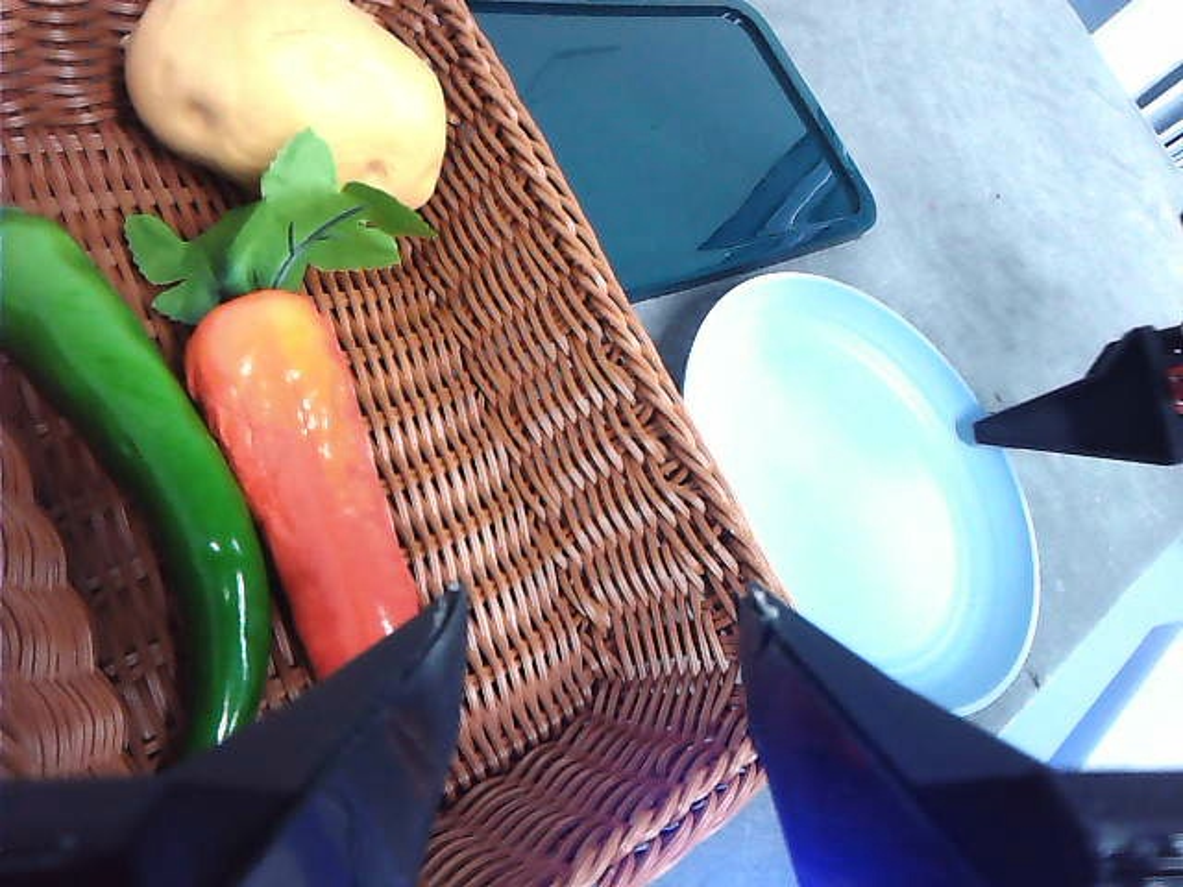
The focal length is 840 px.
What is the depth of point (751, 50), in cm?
48.6
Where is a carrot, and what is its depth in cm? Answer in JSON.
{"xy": [268, 377], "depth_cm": 21.5}
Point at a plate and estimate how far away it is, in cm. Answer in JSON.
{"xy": [832, 414], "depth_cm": 39.9}
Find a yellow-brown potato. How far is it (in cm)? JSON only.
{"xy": [228, 74], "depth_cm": 22.6}
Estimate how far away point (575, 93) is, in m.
0.393
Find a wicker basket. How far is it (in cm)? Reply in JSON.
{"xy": [548, 472], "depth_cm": 28.0}
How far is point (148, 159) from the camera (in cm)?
26.3
